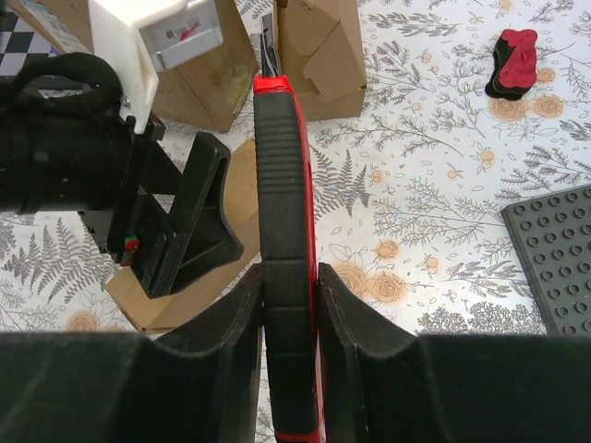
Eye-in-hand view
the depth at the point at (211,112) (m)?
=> approx. 0.394 metres
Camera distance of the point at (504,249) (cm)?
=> approx. 35.3 centimetres
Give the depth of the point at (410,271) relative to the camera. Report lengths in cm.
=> approx. 36.0 centimetres
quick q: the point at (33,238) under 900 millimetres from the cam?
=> yes
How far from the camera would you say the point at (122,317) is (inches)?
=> approx. 15.4 inches
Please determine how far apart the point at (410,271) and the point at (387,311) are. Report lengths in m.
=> approx. 0.046 metres
